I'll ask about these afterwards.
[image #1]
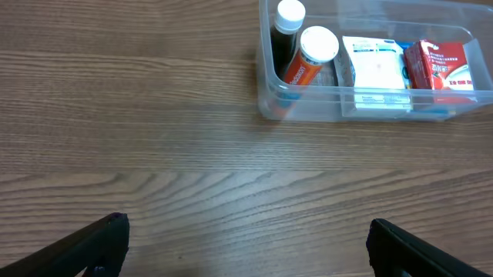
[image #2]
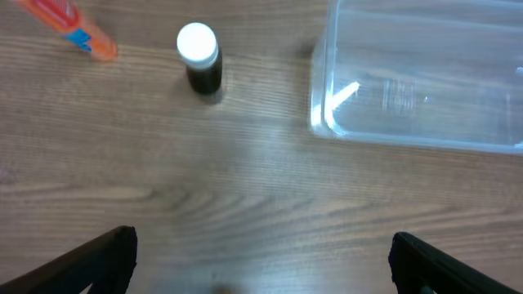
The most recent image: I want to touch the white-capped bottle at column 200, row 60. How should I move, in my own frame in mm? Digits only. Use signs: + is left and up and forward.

[46, 44, 134]

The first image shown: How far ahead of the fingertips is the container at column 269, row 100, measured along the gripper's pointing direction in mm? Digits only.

200

